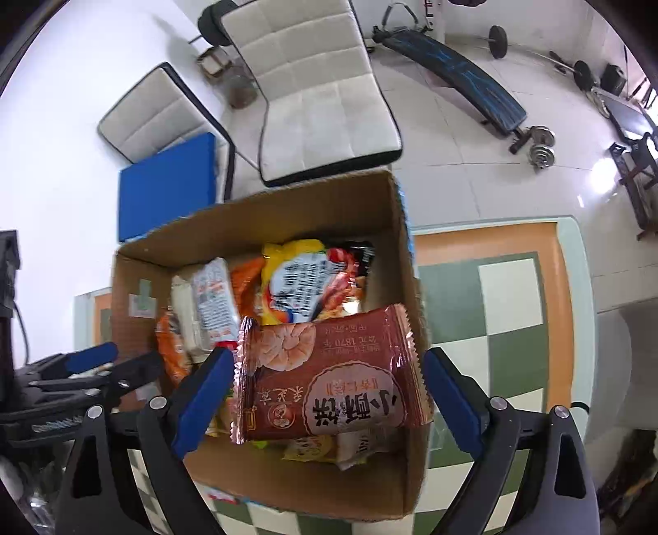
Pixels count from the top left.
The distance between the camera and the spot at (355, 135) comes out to 60.4 cm.
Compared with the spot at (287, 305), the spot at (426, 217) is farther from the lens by 68.7 cm.
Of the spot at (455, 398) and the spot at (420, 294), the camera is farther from the spot at (420, 294).
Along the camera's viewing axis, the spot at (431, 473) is 20.0 cm out.
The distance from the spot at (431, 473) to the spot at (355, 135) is 72.6 cm.
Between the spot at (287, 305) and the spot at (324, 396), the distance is 11.1 cm.
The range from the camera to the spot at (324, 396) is 12.3 cm.
